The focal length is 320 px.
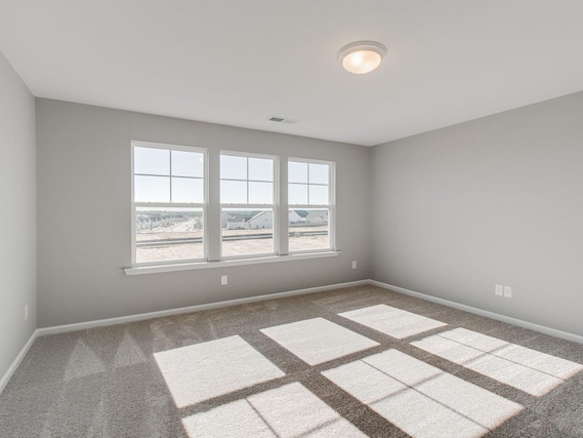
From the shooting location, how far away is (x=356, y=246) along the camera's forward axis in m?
5.49

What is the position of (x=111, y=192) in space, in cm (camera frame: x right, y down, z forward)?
(-204, -30, 371)

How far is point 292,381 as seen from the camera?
7.99 ft

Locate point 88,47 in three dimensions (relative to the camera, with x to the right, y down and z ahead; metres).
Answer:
(-1.46, -1.23, 2.37)

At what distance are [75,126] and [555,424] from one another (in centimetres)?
479

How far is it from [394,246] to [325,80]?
3159mm

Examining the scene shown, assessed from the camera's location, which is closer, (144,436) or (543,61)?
(144,436)

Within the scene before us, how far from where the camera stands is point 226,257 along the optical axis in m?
4.42

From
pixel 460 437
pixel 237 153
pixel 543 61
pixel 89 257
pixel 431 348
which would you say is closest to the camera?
pixel 460 437

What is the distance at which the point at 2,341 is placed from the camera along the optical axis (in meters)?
2.46

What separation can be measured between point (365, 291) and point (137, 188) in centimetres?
356

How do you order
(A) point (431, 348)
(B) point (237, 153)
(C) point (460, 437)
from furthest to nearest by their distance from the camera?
1. (B) point (237, 153)
2. (A) point (431, 348)
3. (C) point (460, 437)

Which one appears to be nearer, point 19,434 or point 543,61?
point 19,434

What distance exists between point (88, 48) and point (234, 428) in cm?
276

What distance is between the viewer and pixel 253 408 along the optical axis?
211 centimetres

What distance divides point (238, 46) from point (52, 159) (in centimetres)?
247

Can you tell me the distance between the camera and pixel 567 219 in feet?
10.1

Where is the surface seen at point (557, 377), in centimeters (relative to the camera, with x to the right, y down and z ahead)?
(205, 122, 236)

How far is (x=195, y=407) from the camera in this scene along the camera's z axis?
2132mm

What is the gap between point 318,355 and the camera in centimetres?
285

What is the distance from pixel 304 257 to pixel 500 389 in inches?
121

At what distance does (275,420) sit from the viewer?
6.52 ft
